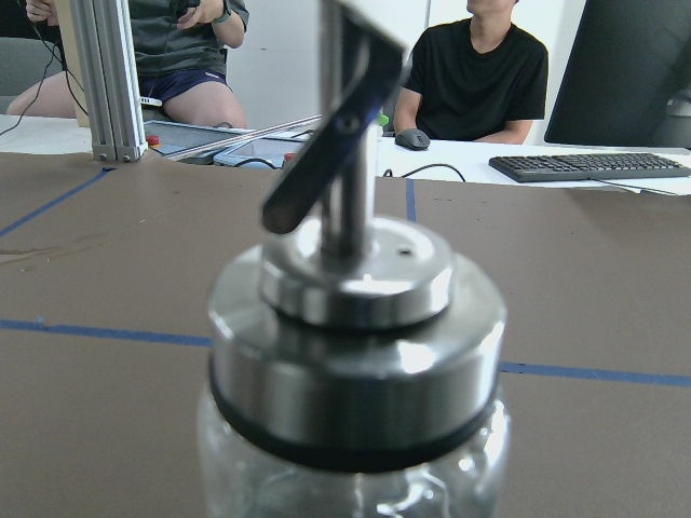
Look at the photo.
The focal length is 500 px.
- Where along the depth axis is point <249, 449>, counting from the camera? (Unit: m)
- 0.077 m
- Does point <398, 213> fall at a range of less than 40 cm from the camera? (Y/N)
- N
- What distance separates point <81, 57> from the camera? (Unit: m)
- 0.627 m
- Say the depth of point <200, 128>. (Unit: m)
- 1.228 m
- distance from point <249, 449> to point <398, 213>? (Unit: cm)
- 51.2 cm
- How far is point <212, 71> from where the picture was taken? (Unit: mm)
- 1658 mm
